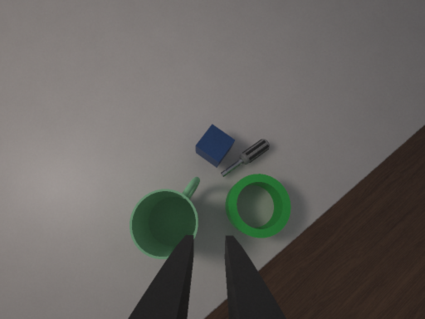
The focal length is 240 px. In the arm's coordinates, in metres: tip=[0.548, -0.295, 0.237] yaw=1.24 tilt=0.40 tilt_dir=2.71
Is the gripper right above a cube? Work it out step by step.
Cube: at (214, 145)
Spot straight below the gripper: (201, 223)
Gap right in the image ≈ 0.018 m
Gap up in the image ≈ 0.129 m
Image right, in the arm's axes = (cos(yaw), sin(yaw)) = (cos(1.24), sin(1.24)) = (0.325, 0.946)
Image up, in the arm's axes = (-sin(yaw), cos(yaw)) = (-0.946, 0.325)
Move = gap right × image right + gap up × image up = 0.018 × (0.325, 0.946) + 0.129 × (-0.946, 0.325) = (-0.116, 0.059) m
Target = tip + move = (0.548, -0.295) + (-0.116, 0.059) = (0.432, -0.236) m
Length of the move = √((-0.116)² + 0.059²) = 0.130 m
Lined up (within 0.02 m)? 0.130 ≥ 0.02, so no
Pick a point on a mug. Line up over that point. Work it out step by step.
Mug: at (164, 220)
Spot straight below the gripper: (201, 223)
Gap right in the image ≈ -0.067 m
Gap up in the image ≈ 0.004 m
Image right, in the arm's axes = (cos(yaw), sin(yaw)) = (cos(1.24), sin(1.24)) = (0.325, 0.946)
Image up, in the arm's axes = (-sin(yaw), cos(yaw)) = (-0.946, 0.325)
Move = gap right × image right + gap up × image up = -0.067 × (0.325, 0.946) + 0.004 × (-0.946, 0.325) = (-0.026, -0.062) m
Target = tip + move = (0.548, -0.295) + (-0.026, -0.062) = (0.522, -0.357) m
Length of the move = √((-0.026)² + (-0.062)²) = 0.067 m
Lined up before moving (within 0.02 m)? 0.067 ≥ 0.02, so no
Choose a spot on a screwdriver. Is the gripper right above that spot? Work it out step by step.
Screwdriver: at (249, 155)
Spot straight below the gripper: (201, 223)
Gap right in the image ≈ 0.083 m
Gap up in the image ≈ 0.119 m
Image right, in the arm's axes = (cos(yaw), sin(yaw)) = (cos(1.24), sin(1.24)) = (0.325, 0.946)
Image up, in the arm's axes = (-sin(yaw), cos(yaw)) = (-0.946, 0.325)
Move = gap right × image right + gap up × image up = 0.083 × (0.325, 0.946) + 0.119 × (-0.946, 0.325) = (-0.086, 0.117) m
Target = tip + move = (0.548, -0.295) + (-0.086, 0.117) = (0.462, -0.178) m
Length of the move = √((-0.086)² + 0.117²) = 0.145 m
Lined up (within 0.02 m)? 0.145 ≥ 0.02, so no
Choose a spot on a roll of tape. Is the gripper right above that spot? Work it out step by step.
Roll of tape: at (278, 203)
Spot straight below the gripper: (201, 223)
Gap right in the image ≈ 0.131 m
Gap up in the image ≈ 0.035 m
Image right, in the arm's axes = (cos(yaw), sin(yaw)) = (cos(1.24), sin(1.24)) = (0.325, 0.946)
Image up, in the arm's axes = (-sin(yaw), cos(yaw)) = (-0.946, 0.325)
Move = gap right × image right + gap up × image up = 0.131 × (0.325, 0.946) + 0.035 × (-0.946, 0.325) = (0.009, 0.135) m
Target = tip + move = (0.548, -0.295) + (0.009, 0.135) = (0.557, -0.160) m
Length of the move = √(0.009² + 0.135²) = 0.135 m
Lined up (within 0.02 m)? 0.135 ≥ 0.02, so no
